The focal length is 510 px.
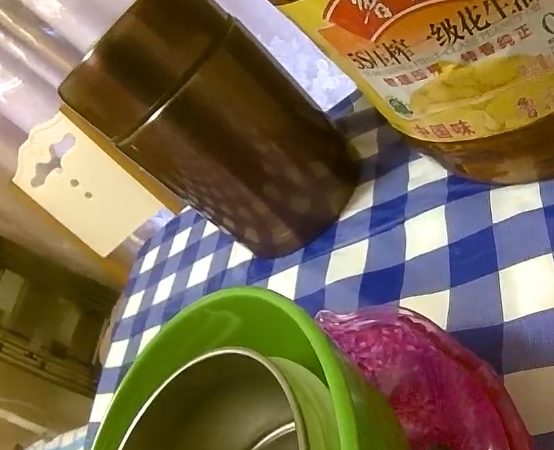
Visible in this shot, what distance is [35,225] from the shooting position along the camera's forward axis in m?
1.904

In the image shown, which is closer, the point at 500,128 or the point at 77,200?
the point at 500,128

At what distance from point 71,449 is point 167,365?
3.808ft

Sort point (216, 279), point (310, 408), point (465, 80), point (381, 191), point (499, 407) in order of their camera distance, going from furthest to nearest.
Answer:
point (216, 279), point (381, 191), point (465, 80), point (499, 407), point (310, 408)

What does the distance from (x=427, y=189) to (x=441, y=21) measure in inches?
5.25

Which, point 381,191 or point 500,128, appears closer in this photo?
point 500,128

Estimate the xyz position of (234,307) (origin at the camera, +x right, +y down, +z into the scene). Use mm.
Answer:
(-14, 25, 161)

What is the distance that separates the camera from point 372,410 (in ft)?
0.358

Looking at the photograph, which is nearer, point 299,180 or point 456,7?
point 456,7

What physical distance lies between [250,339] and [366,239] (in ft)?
0.529

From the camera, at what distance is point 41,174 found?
1.313m

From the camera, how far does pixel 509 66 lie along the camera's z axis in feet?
0.614

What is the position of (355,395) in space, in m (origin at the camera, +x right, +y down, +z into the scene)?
(0.017, 0.036, 0.106)

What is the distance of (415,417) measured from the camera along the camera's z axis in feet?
0.530

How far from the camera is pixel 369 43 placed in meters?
0.206

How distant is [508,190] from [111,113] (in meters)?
0.235

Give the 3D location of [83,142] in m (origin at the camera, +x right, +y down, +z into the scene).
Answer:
(-0.476, -0.217, 1.201)

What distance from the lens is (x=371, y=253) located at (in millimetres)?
300

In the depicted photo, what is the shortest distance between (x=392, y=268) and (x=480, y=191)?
65mm

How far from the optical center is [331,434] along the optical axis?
0.103 meters

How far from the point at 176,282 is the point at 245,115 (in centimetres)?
20.6

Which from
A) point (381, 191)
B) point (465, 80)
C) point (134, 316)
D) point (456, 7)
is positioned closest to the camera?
point (456, 7)

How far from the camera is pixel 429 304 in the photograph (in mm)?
244
